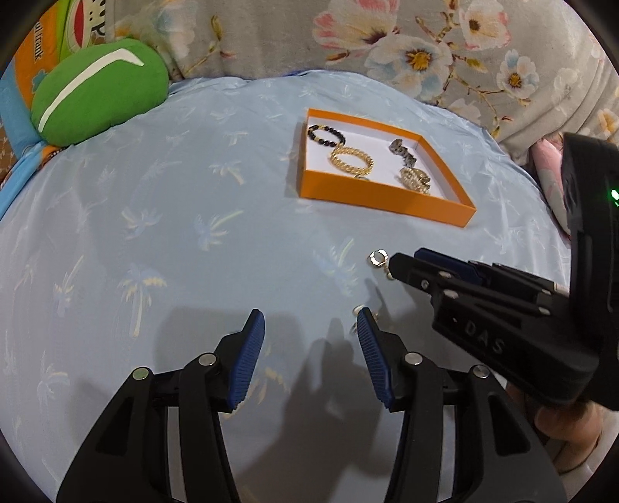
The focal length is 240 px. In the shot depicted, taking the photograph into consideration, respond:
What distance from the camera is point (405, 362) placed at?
0.237 feet

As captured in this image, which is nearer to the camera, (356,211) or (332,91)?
(356,211)

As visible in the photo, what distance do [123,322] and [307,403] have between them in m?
0.133

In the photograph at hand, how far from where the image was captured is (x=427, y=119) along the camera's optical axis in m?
0.438

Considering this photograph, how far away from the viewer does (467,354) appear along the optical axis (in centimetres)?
14.8

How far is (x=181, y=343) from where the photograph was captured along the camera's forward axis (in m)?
0.124

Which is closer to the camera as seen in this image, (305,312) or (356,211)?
(305,312)

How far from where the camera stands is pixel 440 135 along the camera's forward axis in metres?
0.423

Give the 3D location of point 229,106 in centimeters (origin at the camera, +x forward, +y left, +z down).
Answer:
(34.7, 14.1, -25.5)

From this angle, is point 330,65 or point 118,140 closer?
point 118,140

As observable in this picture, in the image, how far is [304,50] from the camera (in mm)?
403

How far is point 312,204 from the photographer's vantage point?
0.742 feet

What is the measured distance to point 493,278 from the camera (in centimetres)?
12.8

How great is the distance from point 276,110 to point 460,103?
0.520 metres

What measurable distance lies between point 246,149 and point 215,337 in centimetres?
23.4

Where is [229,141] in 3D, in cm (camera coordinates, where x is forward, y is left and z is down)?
(28.5, 10.9, -14.8)

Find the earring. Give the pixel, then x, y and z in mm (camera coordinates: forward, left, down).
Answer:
(378, 259), at (195, -58, 6)

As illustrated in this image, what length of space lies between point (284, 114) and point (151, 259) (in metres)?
0.328
